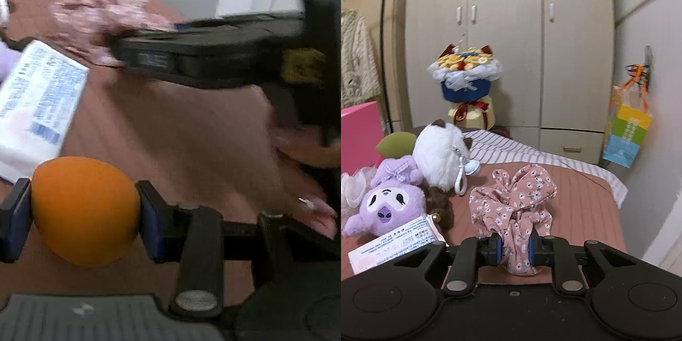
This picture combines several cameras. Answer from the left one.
depth of the orange sponge egg @ (x=84, y=212):
123 millimeters
nearest pick (the pink floral fabric @ (x=108, y=7), the white tissue pack @ (x=30, y=111)):
the white tissue pack
depth reading for the spot at pixel (x=56, y=47):
263 millimeters
